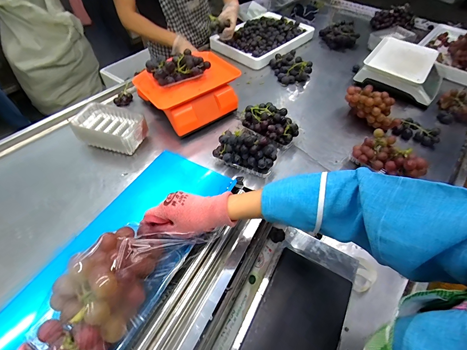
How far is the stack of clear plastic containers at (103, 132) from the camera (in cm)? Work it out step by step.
Edges: (72, 117), (146, 136)
Real size ≈ 22.6 cm
Size in pixels = √((146 - 72)² + (136 - 117)²) = 76 px
Focal length ≈ 250 px
Distance = focal length × real size / size in pixels = 250 × 22.6 / 76 = 74.3 cm
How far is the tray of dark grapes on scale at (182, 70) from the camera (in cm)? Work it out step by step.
Edges: (153, 77), (209, 62)
Real size ≈ 17.8 cm
Size in pixels = √((209 - 153)² + (77 - 62)²) = 58 px
Distance = focal length × real size / size in pixels = 250 × 17.8 / 58 = 76.7 cm
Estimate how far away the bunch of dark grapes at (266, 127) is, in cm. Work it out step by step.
Edges: (245, 108), (298, 135)
Real size ≈ 18.5 cm
Size in pixels = √((298 - 245)² + (135 - 108)²) = 59 px
Distance = focal length × real size / size in pixels = 250 × 18.5 / 59 = 78.4 cm
